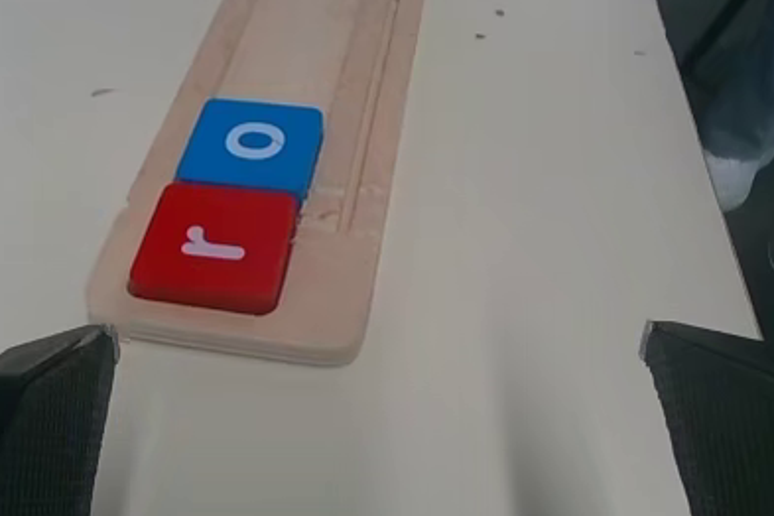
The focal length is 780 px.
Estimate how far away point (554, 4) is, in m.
0.250
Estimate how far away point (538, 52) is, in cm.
23.3
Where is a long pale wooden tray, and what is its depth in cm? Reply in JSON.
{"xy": [316, 20], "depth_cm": 23.8}
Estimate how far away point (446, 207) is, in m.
0.191
